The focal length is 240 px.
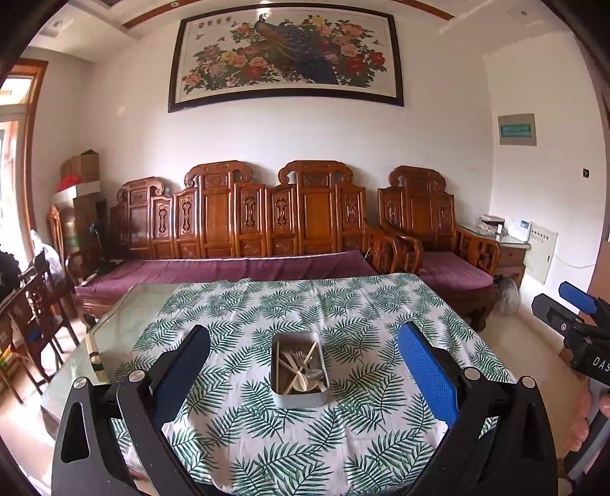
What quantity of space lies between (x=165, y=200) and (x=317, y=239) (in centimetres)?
119.7

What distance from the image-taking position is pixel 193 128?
1409mm

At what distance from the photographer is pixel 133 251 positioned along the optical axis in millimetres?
1546

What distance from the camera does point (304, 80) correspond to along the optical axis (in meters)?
1.325

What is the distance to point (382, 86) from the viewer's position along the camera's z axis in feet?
4.423

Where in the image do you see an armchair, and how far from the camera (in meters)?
[431, 229], 1.647 meters

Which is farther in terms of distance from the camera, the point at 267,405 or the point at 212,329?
the point at 212,329

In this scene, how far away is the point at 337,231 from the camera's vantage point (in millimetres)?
1622

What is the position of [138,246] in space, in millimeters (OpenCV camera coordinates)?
(-1341, -109, 1550)

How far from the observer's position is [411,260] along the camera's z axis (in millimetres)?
1224

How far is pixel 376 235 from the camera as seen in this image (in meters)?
1.342

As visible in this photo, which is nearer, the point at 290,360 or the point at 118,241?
the point at 290,360

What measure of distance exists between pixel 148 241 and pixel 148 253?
3.68 inches

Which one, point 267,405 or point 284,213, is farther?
point 284,213

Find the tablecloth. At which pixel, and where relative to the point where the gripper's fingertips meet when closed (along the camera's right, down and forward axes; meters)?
[343,305], offset (0.139, 0.127, 0.689)

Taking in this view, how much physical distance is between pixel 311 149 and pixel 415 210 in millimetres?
903

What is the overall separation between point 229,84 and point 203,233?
3.754 ft

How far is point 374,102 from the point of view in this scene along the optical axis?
1414 millimetres

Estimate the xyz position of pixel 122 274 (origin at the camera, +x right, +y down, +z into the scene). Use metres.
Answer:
(-1.276, 0.100, 1.276)
